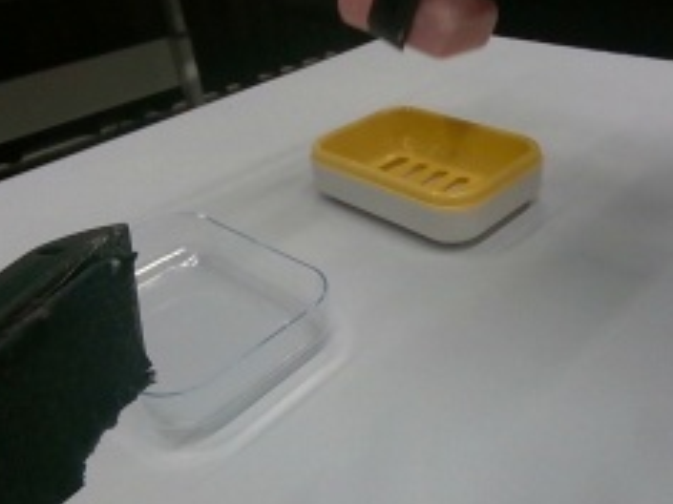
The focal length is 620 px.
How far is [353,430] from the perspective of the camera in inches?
9.82

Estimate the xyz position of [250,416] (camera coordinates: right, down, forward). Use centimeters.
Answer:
(-3.5, 6.8, 26.3)

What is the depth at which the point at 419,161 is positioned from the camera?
42.3 centimetres

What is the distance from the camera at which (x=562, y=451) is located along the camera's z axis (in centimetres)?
22.8

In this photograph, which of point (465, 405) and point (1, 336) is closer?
point (1, 336)

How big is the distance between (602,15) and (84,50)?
1.559m

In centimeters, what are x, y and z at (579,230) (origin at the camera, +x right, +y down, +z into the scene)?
(14.0, -1.2, 34.7)

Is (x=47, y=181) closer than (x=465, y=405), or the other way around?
(x=465, y=405)

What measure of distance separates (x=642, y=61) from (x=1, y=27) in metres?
1.744

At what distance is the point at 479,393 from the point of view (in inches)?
10.10

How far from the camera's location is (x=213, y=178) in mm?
458

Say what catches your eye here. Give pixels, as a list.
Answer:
- clear plastic lid (213, 316)

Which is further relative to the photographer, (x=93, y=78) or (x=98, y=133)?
(x=98, y=133)

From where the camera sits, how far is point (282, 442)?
0.250 metres

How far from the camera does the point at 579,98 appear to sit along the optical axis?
1.685ft

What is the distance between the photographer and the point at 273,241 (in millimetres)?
376

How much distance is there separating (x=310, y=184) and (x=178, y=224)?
0.346 feet

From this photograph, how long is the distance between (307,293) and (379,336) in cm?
4.3
